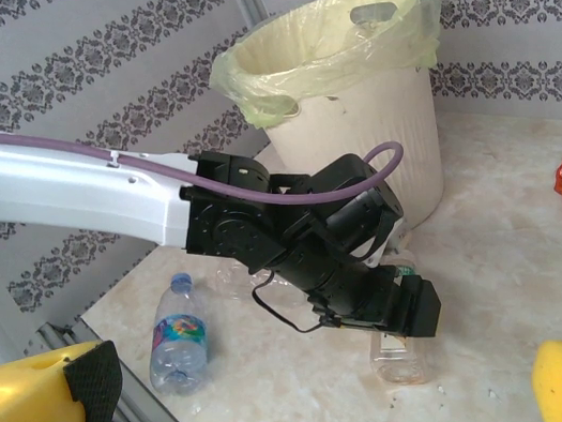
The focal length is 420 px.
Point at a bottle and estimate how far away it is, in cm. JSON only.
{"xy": [179, 359], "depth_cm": 52.6}
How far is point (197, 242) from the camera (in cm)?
32.2
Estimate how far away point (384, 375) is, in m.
0.463
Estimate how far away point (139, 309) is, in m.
0.715
